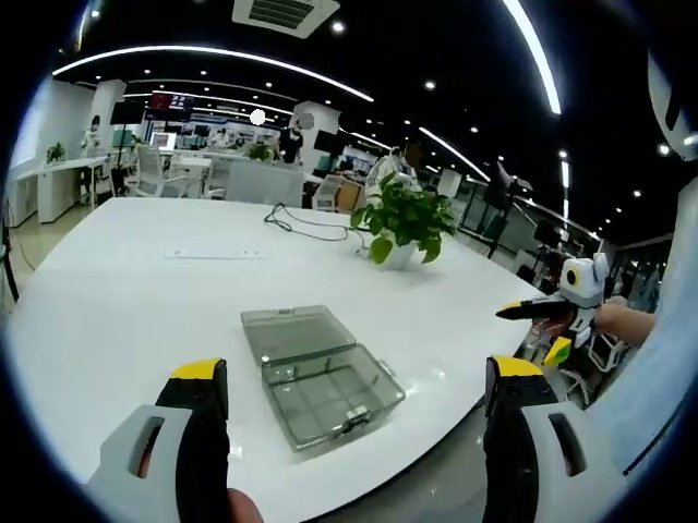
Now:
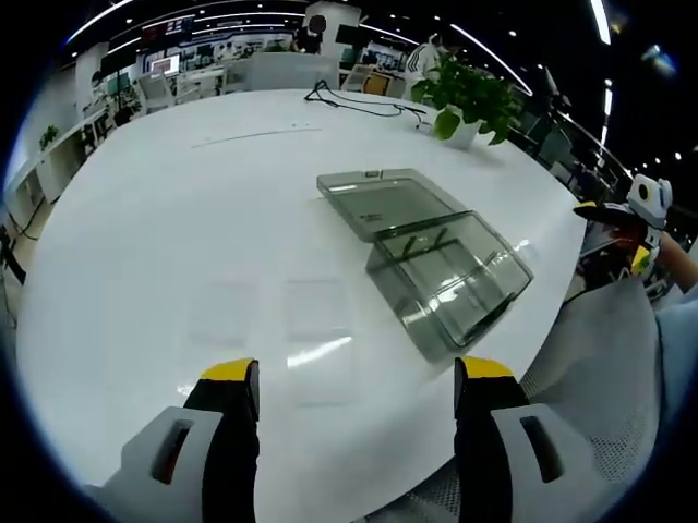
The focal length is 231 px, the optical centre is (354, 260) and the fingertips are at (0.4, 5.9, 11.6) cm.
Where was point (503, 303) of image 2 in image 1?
[358, 417]
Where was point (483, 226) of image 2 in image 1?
[367, 355]
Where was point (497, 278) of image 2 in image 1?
[380, 395]
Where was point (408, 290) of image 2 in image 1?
[277, 406]
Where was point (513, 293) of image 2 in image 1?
[370, 411]
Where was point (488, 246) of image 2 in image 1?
[371, 371]
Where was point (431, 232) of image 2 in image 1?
[316, 362]
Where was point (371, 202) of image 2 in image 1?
[276, 335]
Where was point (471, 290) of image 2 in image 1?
[350, 406]
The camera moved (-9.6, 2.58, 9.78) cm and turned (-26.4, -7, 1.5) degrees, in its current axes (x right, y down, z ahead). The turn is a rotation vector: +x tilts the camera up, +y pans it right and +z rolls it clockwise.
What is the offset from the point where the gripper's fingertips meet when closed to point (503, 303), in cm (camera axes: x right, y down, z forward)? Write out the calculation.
Match in image 1: (358, 417)
Lens distortion: too large to triangulate
Depth by eye ≈ 17.2 cm
Right of the camera ≈ 13.2 cm
Down from the camera ≈ 3.8 cm
Offset = (right, down, depth) - fingertips = (13.2, 3.8, 17.2) - (0.4, 5.9, 11.6) = (12.8, -2.1, 5.6) cm
Between the fingers? no
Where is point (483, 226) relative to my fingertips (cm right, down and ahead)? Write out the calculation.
Match in image 1: (367, 355)
Lens distortion: too large to triangulate
Depth by eye ≈ 25.1 cm
Right of the camera ≈ 16.0 cm
Down from the camera ≈ -4.3 cm
Offset = (right, down, depth) - fingertips = (16.0, -4.3, 25.1) - (0.4, 5.9, 11.6) = (15.6, -10.2, 13.5) cm
Between the fingers? no
